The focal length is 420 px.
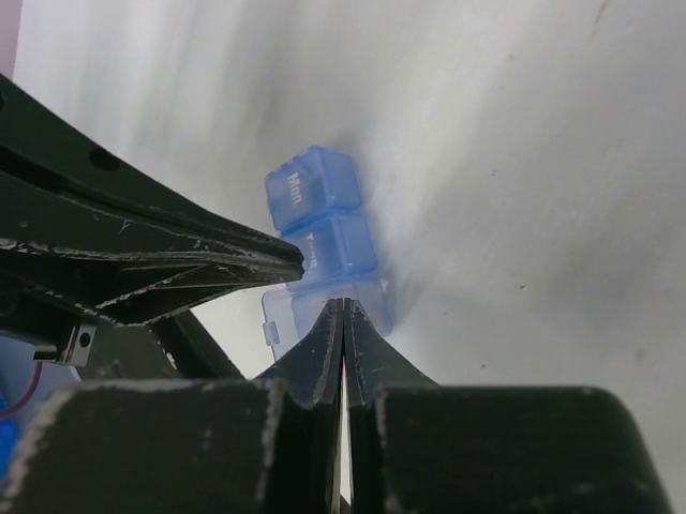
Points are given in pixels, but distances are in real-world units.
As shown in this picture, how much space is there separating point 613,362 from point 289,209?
136 millimetres

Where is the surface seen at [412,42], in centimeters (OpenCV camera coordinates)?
(2.7, -9.2, 17.6)

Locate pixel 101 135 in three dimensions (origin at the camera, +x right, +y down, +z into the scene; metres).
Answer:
(-0.217, -0.109, 0.365)

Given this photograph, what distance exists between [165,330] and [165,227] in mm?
183

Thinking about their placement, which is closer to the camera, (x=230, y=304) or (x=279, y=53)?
(x=279, y=53)

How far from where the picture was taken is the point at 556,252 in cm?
14.2

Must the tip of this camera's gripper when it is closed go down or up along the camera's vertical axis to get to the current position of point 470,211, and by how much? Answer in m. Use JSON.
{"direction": "up", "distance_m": 0.035}

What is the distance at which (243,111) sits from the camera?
0.244 metres

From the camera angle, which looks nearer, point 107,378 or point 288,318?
point 288,318

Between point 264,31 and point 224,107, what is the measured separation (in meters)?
0.050

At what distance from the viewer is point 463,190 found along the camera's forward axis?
163 mm

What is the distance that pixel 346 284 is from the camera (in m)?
0.173

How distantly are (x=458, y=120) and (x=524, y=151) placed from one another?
1.16 inches

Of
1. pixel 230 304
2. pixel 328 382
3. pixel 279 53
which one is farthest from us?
pixel 230 304

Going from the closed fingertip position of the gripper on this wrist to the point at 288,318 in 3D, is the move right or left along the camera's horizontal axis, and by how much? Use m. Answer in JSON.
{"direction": "left", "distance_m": 0.026}

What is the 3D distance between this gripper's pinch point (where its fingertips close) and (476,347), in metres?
0.054

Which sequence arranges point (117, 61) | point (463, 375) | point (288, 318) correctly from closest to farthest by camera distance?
1. point (463, 375)
2. point (288, 318)
3. point (117, 61)

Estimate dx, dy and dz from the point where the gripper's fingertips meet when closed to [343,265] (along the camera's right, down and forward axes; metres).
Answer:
(-0.001, -0.015, 0.022)

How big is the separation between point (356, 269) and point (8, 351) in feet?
1.948

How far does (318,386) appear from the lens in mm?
74

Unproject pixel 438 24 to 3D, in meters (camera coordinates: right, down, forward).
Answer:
(0.037, -0.095, 0.168)

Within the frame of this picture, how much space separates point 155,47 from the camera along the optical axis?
0.999ft

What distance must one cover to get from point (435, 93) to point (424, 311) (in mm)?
89

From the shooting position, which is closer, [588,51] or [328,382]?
[328,382]

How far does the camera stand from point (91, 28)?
1.224ft

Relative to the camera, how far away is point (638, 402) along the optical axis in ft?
0.421

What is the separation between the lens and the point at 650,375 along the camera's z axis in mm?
126
